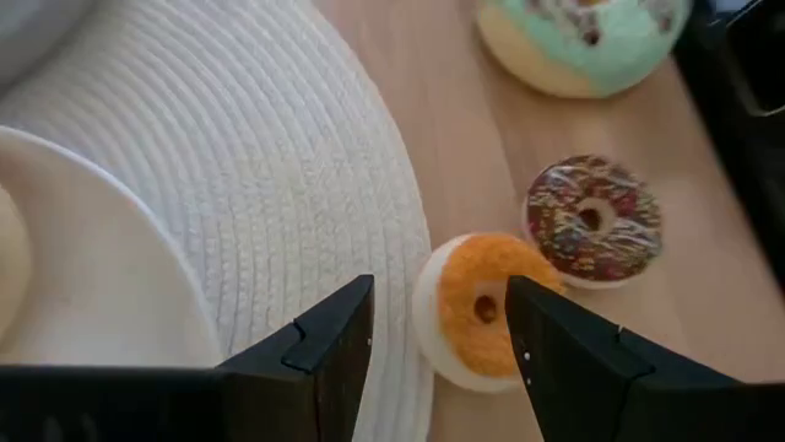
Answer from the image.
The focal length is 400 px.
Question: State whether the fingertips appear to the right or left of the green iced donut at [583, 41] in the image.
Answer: left

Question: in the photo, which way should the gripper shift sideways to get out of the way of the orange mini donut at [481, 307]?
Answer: left

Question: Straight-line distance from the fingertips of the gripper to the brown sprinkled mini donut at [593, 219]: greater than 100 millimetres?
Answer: no

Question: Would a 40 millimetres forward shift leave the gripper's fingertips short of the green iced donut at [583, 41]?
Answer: yes

